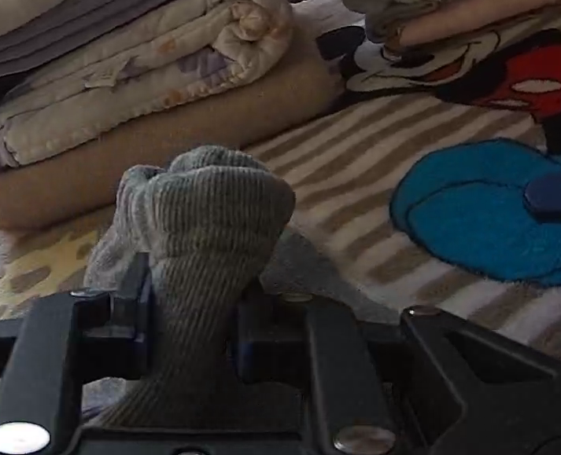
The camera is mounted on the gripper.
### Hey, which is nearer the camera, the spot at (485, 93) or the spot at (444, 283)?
the spot at (444, 283)

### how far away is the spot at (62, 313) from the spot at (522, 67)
My estimate is 0.289m.

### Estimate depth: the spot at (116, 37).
Looks like 0.339m.

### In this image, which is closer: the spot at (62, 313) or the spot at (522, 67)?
The nearer one is the spot at (62, 313).

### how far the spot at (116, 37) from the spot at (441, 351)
It's about 0.313m.

